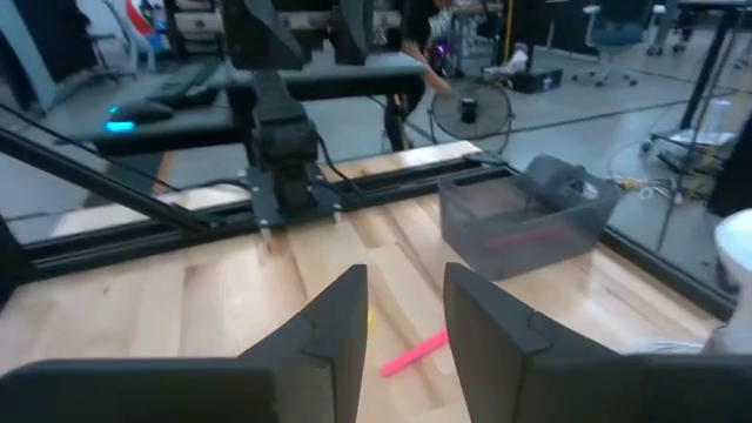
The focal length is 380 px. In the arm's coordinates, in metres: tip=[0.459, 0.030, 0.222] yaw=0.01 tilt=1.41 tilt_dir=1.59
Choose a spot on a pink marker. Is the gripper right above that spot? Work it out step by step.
Pink marker: pixel (437, 341)
Where the gripper would land: below the image
Gap right in the image ≈ 0.041 m
Gap up in the image ≈ 0.177 m
Image right, in the arm's axes = (cos(yaw), sin(yaw)) = (cos(0.01), sin(0.01)) = (1.000, 0.010)
Image up, in the arm's axes = (-sin(yaw), cos(yaw)) = (-0.010, 1.000)
Move = gap right × image right + gap up × image up = 0.041 × (1.000, 0.010) + 0.177 × (-0.010, 1.000) = (0.039, 0.177) m
Target = tip + move = (0.459, 0.030) + (0.039, 0.177) = (0.498, 0.207) m
Length of the move = √(0.039² + 0.177²) = 0.181 m
Lined up (within 0.02 m)? 0.181 ≥ 0.02, so no
